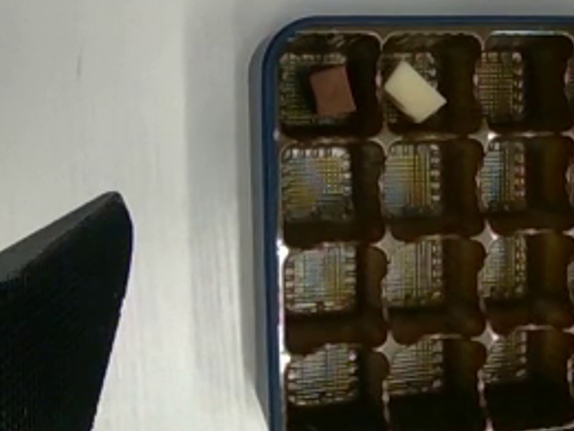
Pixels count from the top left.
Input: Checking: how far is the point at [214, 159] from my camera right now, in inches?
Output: 15.1in
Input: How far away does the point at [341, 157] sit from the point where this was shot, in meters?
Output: 0.382m
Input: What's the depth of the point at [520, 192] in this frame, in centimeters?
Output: 39.6cm
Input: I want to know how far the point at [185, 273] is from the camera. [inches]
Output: 15.3in
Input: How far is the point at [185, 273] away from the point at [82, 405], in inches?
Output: 9.9in
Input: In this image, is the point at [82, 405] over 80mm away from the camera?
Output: Yes
